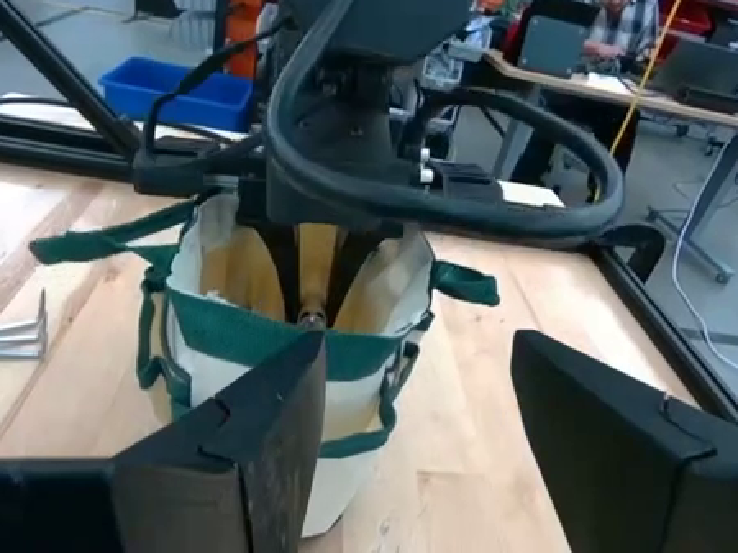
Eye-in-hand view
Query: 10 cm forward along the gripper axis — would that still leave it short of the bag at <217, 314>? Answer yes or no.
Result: no
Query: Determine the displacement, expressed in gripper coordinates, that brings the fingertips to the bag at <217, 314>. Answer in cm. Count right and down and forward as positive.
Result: [-6.3, 2.7, 7.2]
